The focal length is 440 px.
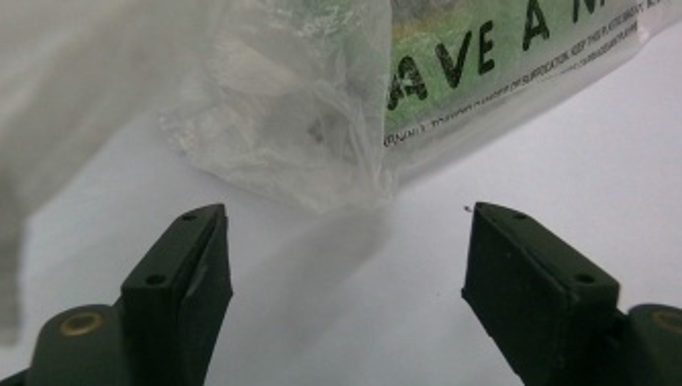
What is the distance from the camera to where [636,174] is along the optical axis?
176 mm

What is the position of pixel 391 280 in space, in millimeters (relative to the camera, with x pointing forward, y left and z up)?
(145, -16, -29)

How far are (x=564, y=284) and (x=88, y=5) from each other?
199 millimetres

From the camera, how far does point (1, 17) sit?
17.0 cm

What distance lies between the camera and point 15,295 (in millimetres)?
127

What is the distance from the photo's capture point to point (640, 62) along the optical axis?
0.201 metres

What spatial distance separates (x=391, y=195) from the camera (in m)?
0.158

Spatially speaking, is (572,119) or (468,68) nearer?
(468,68)

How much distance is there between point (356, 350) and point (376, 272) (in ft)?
0.084

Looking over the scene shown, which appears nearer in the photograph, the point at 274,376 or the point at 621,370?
the point at 621,370

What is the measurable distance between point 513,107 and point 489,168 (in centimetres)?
2.9

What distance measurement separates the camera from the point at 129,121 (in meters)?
0.158

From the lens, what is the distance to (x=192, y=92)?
0.159 m

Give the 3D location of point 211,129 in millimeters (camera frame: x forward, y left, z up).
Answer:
(150, 44, 22)

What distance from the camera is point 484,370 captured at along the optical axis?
13.7cm

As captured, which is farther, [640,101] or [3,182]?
[640,101]

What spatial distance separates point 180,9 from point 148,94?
0.147ft
